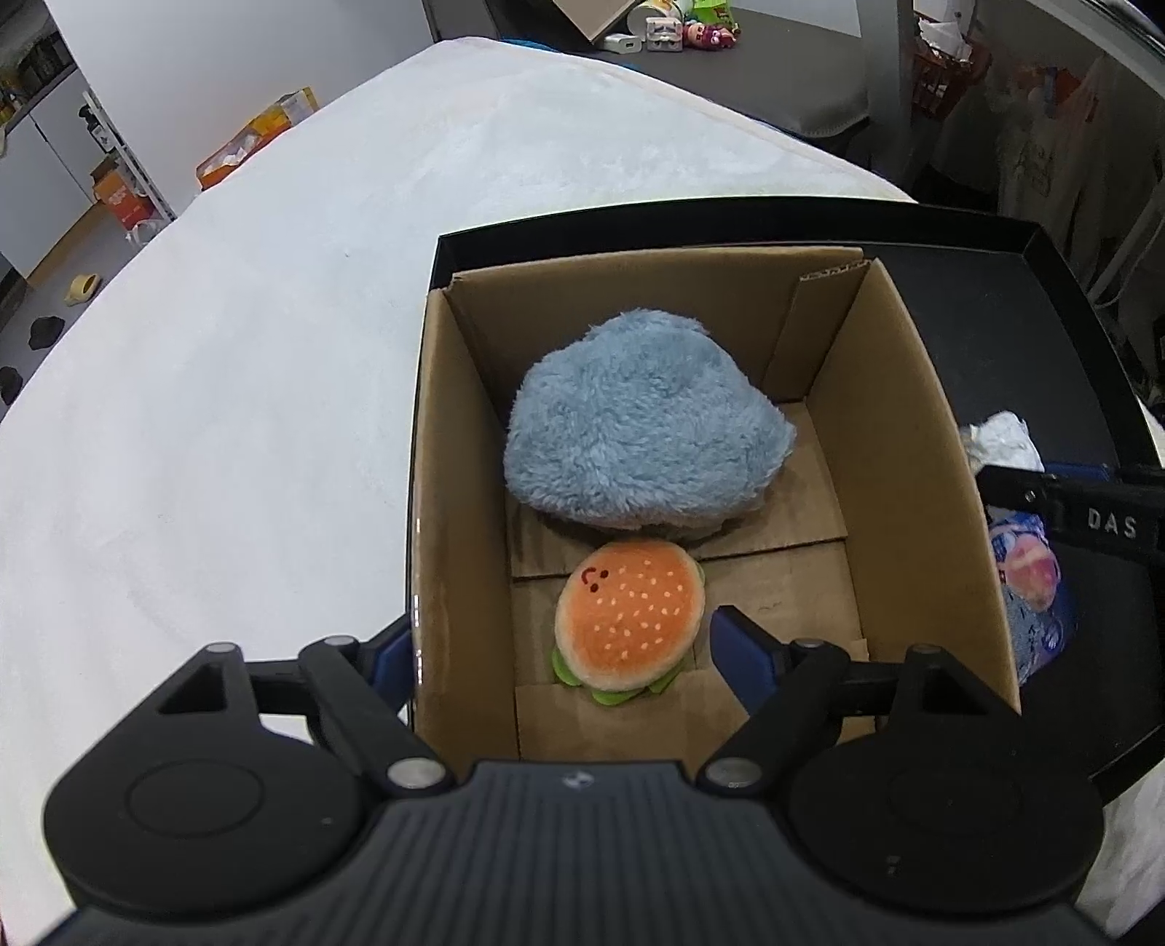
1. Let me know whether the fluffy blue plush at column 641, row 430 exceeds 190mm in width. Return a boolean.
False
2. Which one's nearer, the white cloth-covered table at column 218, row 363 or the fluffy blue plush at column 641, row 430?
fluffy blue plush
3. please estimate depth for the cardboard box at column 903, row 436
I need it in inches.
6.0
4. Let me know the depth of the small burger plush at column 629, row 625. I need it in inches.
7.0
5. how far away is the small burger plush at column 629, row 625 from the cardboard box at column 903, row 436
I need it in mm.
112
